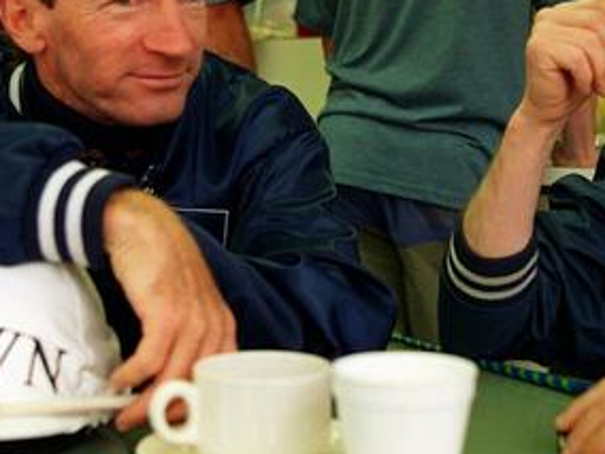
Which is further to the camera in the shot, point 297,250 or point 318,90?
point 318,90

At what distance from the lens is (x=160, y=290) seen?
3.16 feet

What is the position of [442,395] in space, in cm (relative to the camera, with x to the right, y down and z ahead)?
(8, 9, 67)

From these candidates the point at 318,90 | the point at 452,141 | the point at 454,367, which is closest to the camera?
the point at 454,367

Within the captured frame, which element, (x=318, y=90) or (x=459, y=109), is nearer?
(x=459, y=109)

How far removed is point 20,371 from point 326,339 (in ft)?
1.24

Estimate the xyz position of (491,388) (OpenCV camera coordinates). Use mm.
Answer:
(178, 153, 1148)

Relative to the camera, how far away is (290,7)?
3.43 m

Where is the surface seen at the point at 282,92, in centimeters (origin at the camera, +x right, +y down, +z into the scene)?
(-2, -16, 147)

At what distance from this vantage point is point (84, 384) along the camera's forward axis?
0.91m

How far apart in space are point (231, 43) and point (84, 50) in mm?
953

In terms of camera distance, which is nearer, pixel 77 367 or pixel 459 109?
pixel 77 367

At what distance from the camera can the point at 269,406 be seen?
2.52ft

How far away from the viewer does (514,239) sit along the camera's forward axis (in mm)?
1325

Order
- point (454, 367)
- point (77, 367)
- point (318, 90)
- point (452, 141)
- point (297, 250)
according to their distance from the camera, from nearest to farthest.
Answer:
1. point (454, 367)
2. point (77, 367)
3. point (297, 250)
4. point (452, 141)
5. point (318, 90)

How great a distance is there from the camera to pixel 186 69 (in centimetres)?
136

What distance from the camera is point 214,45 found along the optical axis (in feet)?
7.50

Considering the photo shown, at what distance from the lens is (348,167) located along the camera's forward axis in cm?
219

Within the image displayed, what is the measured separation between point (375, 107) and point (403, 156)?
115 mm

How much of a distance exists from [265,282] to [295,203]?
0.22 meters

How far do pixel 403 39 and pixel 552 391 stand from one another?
3.88 feet

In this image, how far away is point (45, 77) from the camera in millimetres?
1451

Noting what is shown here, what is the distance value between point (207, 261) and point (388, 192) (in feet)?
3.47
